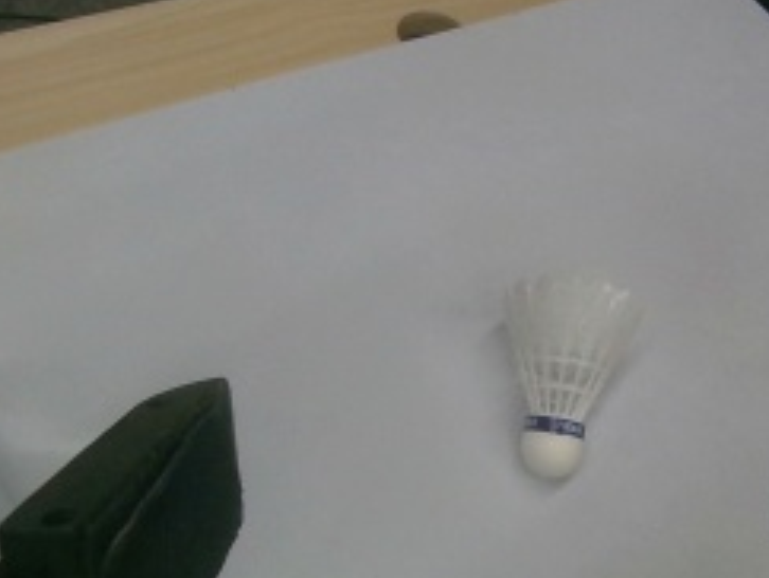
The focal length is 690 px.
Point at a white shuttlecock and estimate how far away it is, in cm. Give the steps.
Pixel: (573, 315)
Endpoints: (573, 277), (573, 471)
Size in pixels = 471 - 277 = 194 px
True size ≈ 7.9 cm
Distance from the camera = focal length · true size / size in pixels = 690 · 7.9 / 194 = 28.1 cm
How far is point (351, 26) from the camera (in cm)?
44.0
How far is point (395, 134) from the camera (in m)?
0.372
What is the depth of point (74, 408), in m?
0.266
